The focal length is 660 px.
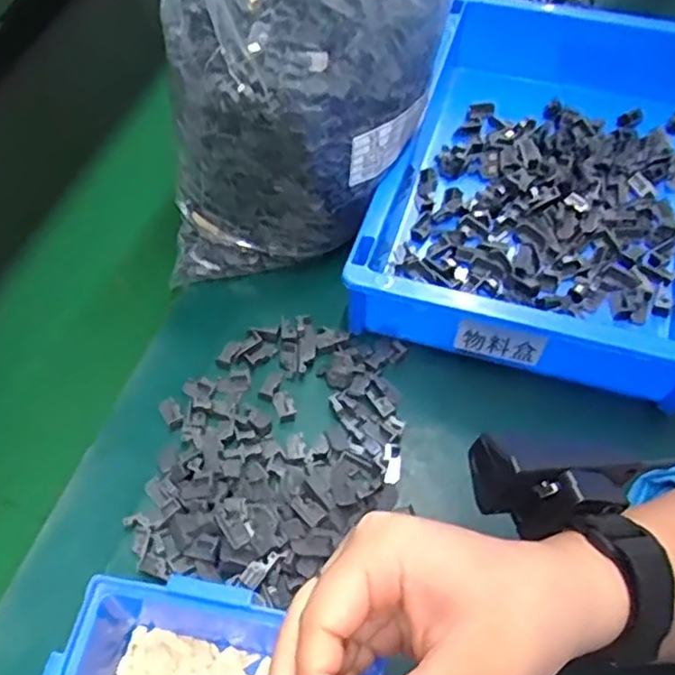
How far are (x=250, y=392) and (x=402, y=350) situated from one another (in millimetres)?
101

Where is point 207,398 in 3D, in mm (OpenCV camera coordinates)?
(-81, 38, 405)

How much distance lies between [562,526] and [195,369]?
243 millimetres

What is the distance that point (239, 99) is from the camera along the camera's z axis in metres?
0.356

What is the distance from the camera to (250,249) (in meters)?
0.458

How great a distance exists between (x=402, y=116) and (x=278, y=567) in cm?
26.9

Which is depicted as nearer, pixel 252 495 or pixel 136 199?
pixel 252 495

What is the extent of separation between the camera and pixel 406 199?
0.501 meters

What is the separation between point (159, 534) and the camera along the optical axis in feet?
1.141

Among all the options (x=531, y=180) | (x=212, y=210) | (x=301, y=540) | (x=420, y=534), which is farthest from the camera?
(x=531, y=180)

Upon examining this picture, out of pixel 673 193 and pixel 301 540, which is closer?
pixel 301 540

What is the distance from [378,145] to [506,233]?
12.7 centimetres

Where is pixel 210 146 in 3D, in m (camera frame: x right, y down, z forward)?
(-0.074, -0.109, 0.396)

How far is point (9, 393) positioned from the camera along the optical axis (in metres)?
0.439

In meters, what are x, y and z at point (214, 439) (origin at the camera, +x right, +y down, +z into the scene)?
(-0.073, 0.061, 0.383)

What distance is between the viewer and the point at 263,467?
1.228 ft

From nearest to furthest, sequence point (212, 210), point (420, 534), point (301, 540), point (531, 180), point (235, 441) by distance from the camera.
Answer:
point (420, 534) < point (301, 540) < point (235, 441) < point (212, 210) < point (531, 180)

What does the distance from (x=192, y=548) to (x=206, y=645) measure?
2.00 inches

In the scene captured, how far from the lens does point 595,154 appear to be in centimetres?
51.1

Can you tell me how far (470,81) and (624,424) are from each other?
327 millimetres

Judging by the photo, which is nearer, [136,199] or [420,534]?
[420,534]

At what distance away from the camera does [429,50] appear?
400 mm

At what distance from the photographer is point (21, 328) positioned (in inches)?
18.51
